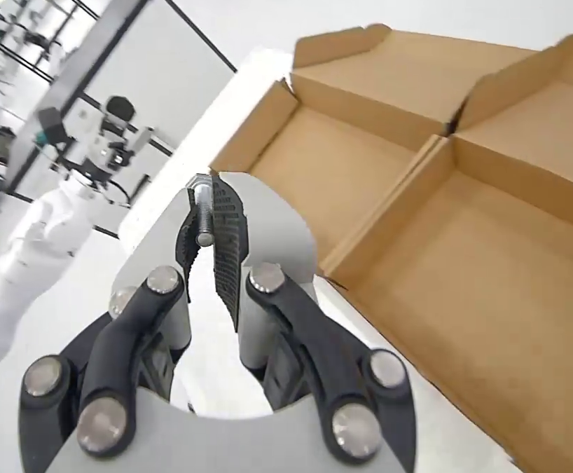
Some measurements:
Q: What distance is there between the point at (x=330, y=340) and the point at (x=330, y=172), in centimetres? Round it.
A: ~48 centimetres
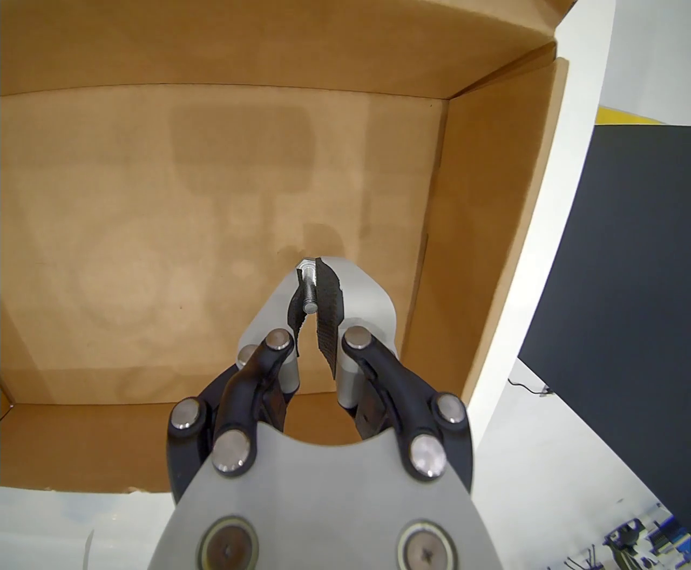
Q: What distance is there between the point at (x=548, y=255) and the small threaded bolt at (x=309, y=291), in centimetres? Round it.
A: ~19 centimetres
